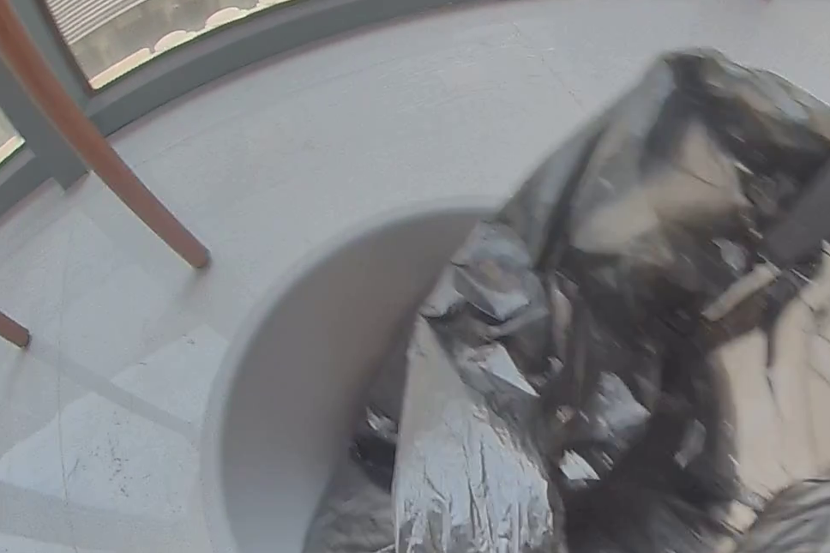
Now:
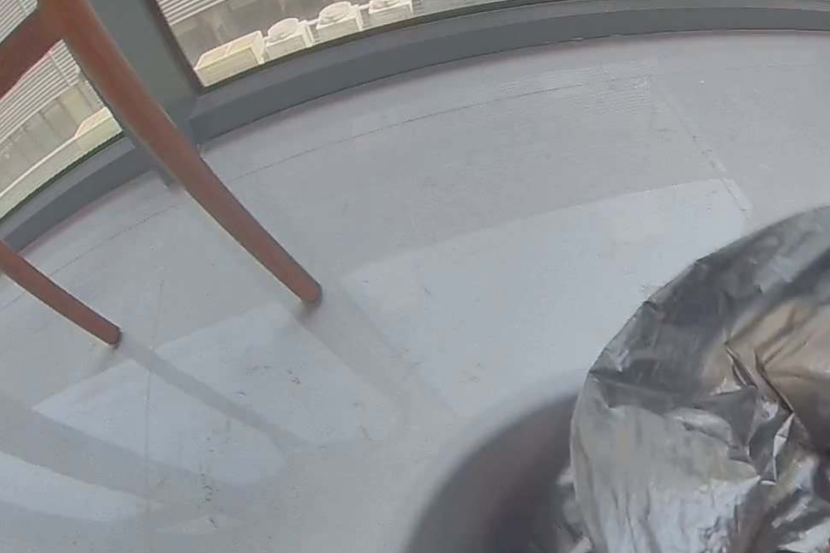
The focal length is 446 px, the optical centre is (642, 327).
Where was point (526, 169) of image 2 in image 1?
[401, 123]
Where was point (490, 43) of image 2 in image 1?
[367, 14]
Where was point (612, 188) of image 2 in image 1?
[484, 131]
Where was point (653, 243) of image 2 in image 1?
[524, 175]
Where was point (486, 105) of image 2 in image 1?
[364, 71]
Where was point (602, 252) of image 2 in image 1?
[474, 187]
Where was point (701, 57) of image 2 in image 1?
[574, 12]
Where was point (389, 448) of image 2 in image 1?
hidden
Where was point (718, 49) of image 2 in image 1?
[591, 3]
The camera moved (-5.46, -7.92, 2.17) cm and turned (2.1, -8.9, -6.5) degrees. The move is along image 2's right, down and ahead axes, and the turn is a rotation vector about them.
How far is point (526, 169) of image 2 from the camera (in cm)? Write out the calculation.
In image 1: (401, 123)
Lens distortion: too large to triangulate
Depth by eye ≈ 55.9 cm
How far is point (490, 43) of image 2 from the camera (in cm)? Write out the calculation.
In image 1: (367, 14)
Lens distortion: too large to triangulate
Depth by eye ≈ 64.4 cm
